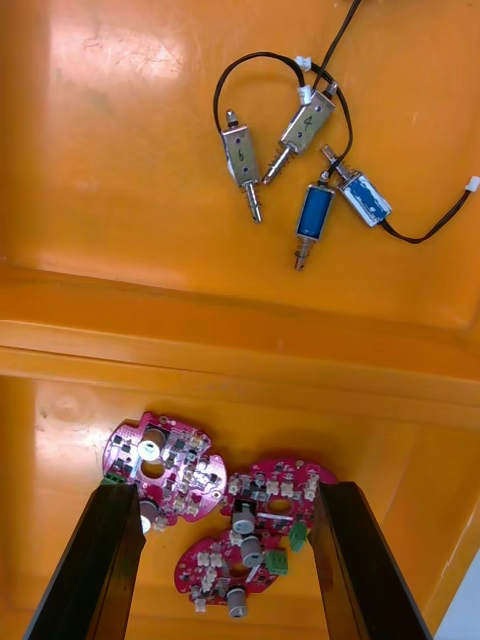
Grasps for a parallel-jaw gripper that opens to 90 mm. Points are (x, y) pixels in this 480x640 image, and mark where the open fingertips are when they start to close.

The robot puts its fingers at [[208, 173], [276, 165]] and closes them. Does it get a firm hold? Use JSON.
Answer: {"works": true}

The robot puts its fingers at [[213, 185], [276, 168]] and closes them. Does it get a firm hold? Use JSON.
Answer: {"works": true}

